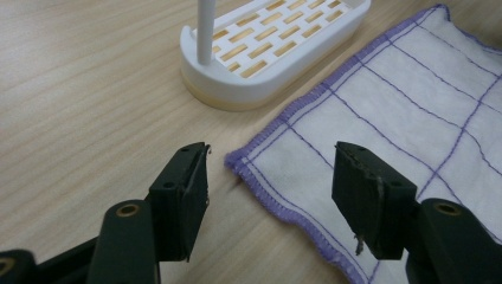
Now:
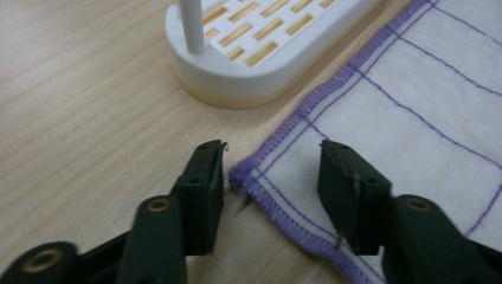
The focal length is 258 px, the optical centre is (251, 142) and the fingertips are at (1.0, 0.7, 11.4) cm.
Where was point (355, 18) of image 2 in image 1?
[329, 47]
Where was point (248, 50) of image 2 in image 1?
[243, 65]
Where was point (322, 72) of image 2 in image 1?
[301, 88]
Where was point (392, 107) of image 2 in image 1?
[354, 118]
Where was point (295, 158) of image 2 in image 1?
[276, 151]
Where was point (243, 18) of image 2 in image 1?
[240, 40]
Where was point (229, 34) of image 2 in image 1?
[228, 52]
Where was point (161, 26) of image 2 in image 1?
[173, 40]
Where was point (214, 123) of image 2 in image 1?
[213, 121]
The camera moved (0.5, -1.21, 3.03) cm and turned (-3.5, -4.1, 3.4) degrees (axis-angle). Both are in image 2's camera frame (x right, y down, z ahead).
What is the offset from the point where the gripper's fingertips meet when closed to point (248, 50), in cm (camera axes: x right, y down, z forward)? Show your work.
Match in image 1: (243, 65)
Lens distortion: small
With the camera's turn undone = (243, 65) rotated by (3.5, 4.1, -3.4) degrees = (256, 48)
Parallax in x = 256 - 248 = 8 px, too small to triangulate
Depth ≈ 12.9 cm
Right of the camera = (x - centre x) * depth / focal length = (248 - 251) * 12.9 / 258 = -0.2 cm
Down from the camera = (y - centre y) * depth / focal length = (50 - 142) * 12.9 / 258 = -4.6 cm
Offset = (right, down, depth) - fingertips = (-0.2, -4.6, 12.9) - (1.0, 0.7, 11.4) = (-1.2, -5.3, 1.5) cm
Would closing now pinch that exact spot? no
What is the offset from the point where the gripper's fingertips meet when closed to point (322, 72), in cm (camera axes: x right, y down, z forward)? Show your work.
Match in image 1: (301, 88)
Lens distortion: small
With the camera's turn undone = (301, 88) rotated by (3.5, 4.1, -3.4) degrees = (317, 67)
Parallax in x = 317 - 322 = -5 px, too small to triangulate
Depth ≈ 14.2 cm
Right of the camera = (x - centre x) * depth / focal length = (322 - 251) * 14.2 / 258 = 3.9 cm
Down from the camera = (y - centre y) * depth / focal length = (72 - 142) * 14.2 / 258 = -3.9 cm
Offset = (right, down, depth) - fingertips = (3.9, -3.9, 14.2) - (1.0, 0.7, 11.4) = (2.9, -4.6, 2.8) cm
Would closing now pinch that exact spot? no
